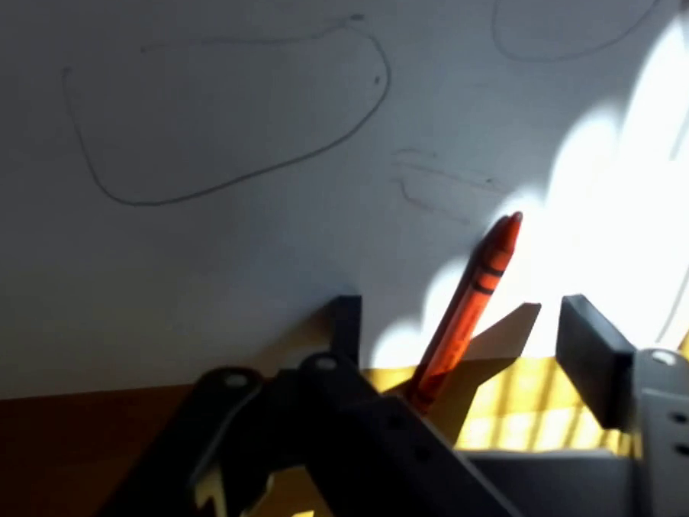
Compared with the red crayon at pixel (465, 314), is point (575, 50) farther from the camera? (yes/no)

No.

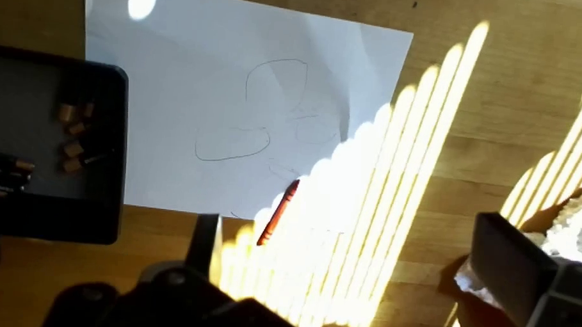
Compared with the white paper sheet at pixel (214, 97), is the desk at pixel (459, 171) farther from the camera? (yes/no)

Yes.

